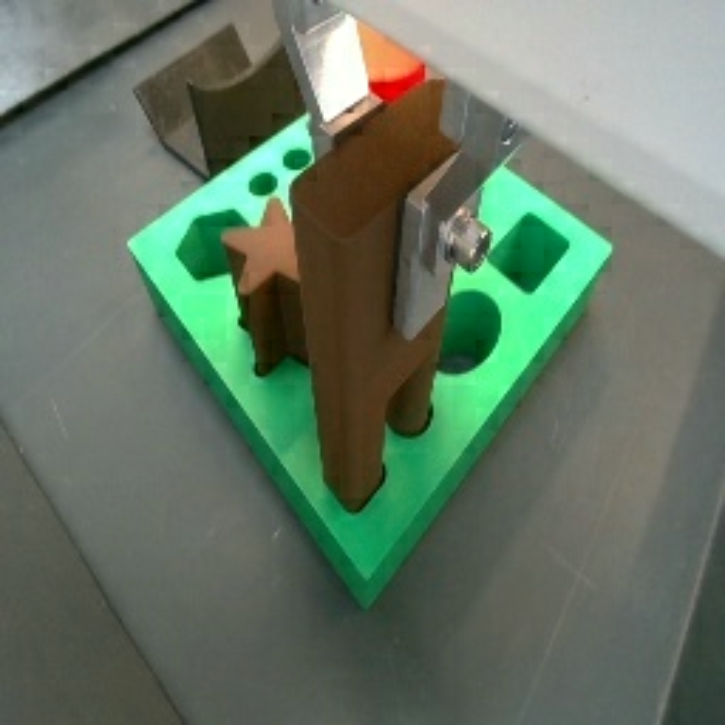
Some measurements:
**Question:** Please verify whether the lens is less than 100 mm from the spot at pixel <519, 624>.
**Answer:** No.

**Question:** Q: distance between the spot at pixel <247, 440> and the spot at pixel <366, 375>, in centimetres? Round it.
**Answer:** About 14 cm apart.

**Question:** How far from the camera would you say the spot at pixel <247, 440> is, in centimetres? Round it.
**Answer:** Looks like 28 cm.

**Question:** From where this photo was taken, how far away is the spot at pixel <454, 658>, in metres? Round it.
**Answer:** 0.23 m.

